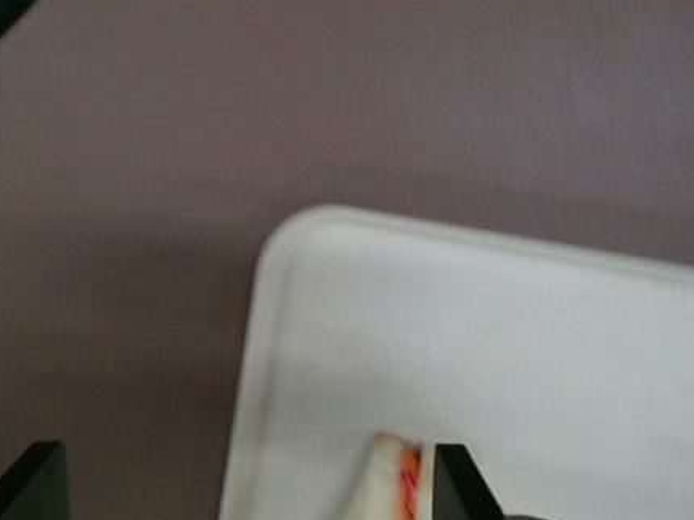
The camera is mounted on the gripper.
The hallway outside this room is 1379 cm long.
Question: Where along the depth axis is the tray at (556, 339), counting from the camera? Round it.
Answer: 10 in

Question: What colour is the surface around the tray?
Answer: It is a dull greyish brown.

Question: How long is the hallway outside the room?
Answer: The hallway is 1379 cm long.

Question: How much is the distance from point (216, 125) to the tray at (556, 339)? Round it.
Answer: 7 in

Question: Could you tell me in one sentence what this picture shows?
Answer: A blurry close-up shows the rounded corner of a white tray on a brownish surface, with a pale and orange-red item partly visible at the bottom and dark gripper parts at the edges.

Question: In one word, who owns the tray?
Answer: Unknown

